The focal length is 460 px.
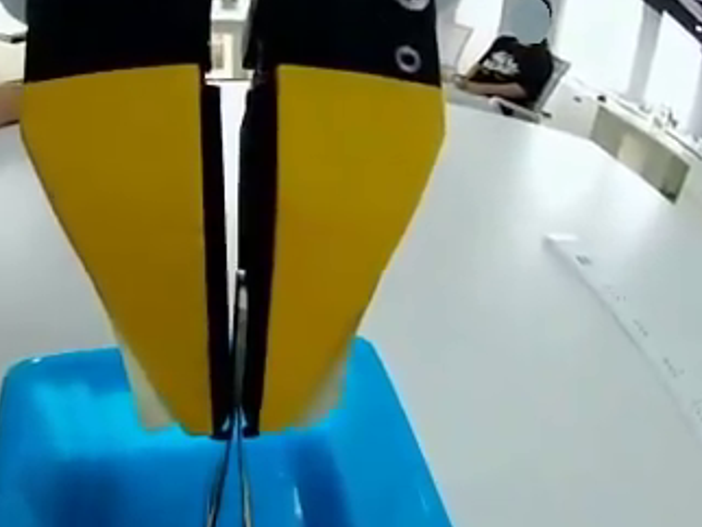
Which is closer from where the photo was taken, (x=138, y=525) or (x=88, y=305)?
(x=138, y=525)

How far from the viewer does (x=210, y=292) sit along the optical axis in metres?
0.05

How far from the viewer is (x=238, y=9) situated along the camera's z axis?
103.96 inches

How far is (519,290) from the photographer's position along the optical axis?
312 mm

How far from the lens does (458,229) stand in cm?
36.6

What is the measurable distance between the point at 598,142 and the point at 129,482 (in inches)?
123.12

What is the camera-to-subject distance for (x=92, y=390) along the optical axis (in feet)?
0.40

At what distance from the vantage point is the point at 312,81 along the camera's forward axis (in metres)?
0.05

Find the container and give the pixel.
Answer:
(38, 493)

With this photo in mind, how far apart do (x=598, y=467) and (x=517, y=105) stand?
214.1 cm

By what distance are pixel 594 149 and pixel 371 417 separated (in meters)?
0.97

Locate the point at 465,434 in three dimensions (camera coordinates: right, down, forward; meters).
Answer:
(0.055, 0.075, 0.197)

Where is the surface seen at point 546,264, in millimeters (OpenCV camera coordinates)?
(162, -5, 357)

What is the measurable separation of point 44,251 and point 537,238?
0.39 m

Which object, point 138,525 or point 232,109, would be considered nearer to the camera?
point 138,525

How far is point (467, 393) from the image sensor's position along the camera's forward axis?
219 millimetres

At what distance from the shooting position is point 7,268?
0.22m

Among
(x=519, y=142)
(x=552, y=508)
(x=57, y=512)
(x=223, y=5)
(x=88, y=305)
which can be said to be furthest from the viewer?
(x=223, y=5)
